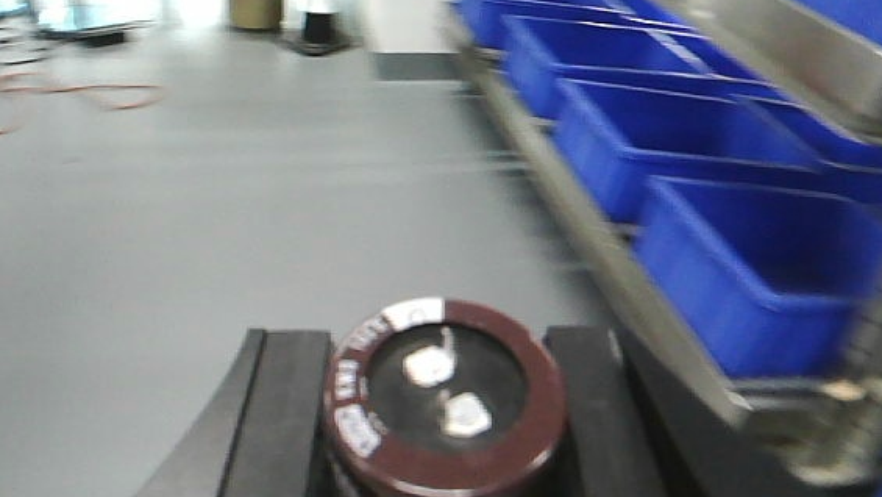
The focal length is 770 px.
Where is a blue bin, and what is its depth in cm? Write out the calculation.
Location: (484, 11)
Opposite edges: (459, 3), (620, 22)
Size in pixels = √((620 - 459)² + (22 - 3)²) = 162 px
True size ≈ 48.9 cm
Depth = focal length × true size / size in pixels = 770 × 48.9 / 162 = 232.4 cm
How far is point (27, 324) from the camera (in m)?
1.62
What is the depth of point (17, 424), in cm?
141.5
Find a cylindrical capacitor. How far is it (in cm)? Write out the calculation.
Location: (445, 411)
Opposite edges: (328, 436), (561, 436)
Size in pixels = 561 - 328 = 233 px
True size ≈ 3.0 cm
Depth = focal length × true size / size in pixels = 770 × 3.0 / 233 = 9.9 cm
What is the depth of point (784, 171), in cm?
153.2
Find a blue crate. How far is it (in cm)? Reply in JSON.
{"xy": [751, 235], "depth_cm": 145.4}
